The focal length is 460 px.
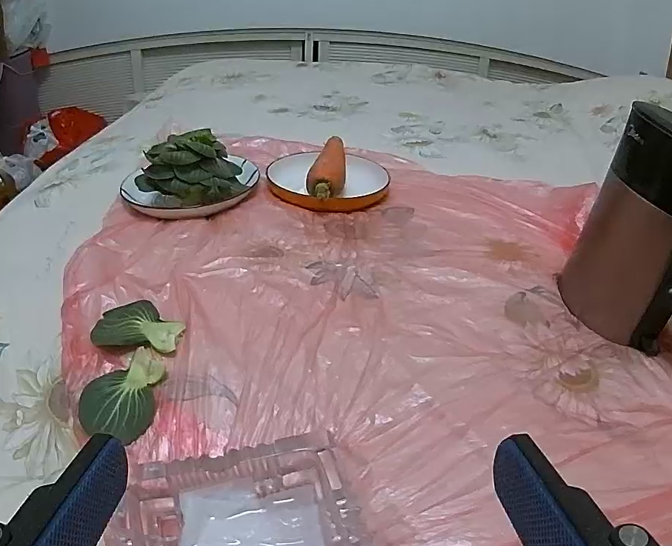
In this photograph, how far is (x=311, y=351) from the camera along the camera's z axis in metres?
0.365

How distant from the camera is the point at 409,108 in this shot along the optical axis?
3.403 ft

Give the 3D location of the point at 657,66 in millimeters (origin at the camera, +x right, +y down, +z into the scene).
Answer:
(1796, -1181, 1872)

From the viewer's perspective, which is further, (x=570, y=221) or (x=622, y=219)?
(x=570, y=221)

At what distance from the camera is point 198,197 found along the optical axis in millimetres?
554

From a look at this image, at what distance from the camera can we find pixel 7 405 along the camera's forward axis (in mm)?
285

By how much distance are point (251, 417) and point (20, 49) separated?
7.163ft

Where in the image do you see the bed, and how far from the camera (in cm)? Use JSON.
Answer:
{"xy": [378, 90], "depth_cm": 116.0}

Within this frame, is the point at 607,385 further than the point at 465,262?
No

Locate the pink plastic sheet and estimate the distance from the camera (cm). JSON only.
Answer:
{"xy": [378, 313], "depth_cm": 41.1}

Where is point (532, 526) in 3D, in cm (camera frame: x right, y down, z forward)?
(4.4, 5.4, 8.2)

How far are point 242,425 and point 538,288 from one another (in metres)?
0.347

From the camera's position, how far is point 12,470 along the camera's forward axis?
24.1 centimetres

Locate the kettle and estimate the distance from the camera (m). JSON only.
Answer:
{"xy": [653, 231], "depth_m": 0.365}

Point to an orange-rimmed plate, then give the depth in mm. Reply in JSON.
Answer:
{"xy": [364, 178], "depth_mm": 638}

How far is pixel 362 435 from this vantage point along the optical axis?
0.300 m

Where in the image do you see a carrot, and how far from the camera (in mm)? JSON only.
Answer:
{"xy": [327, 164], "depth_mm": 587}

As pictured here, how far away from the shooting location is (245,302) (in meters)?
0.406

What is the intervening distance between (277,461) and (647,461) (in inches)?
11.08

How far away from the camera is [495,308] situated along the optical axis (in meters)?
0.429

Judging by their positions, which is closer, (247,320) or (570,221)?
(247,320)

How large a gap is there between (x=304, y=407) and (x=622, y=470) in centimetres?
24.7
